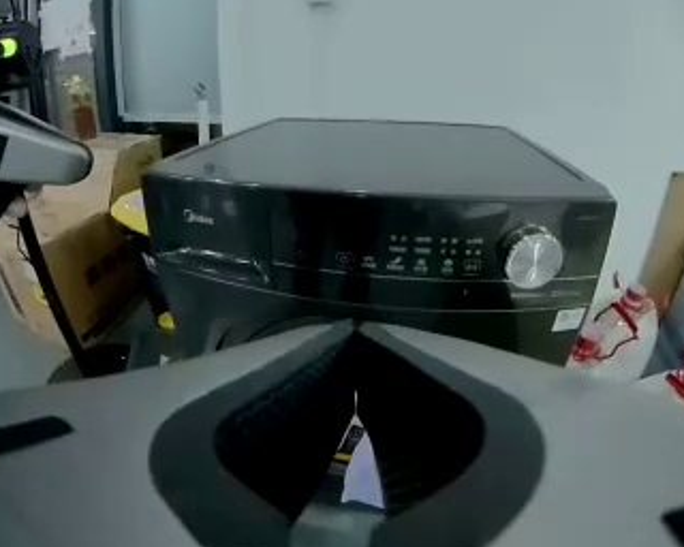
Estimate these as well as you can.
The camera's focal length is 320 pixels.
The spot at pixel (253, 35) sits 87.1 cm from the camera.
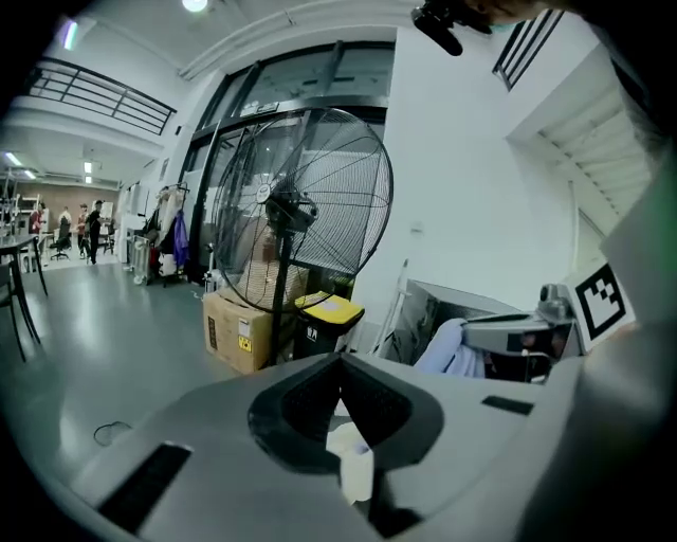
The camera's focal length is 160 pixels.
The spot at pixel (420, 159) sits 102.9 cm from the camera.
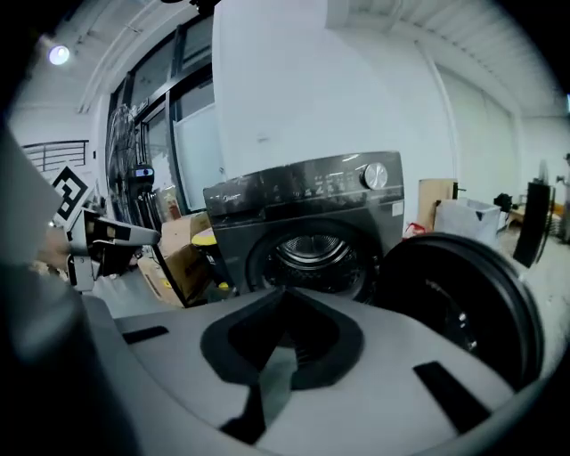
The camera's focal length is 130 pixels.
The spot at pixel (193, 217) sits 117.1 cm from the camera.
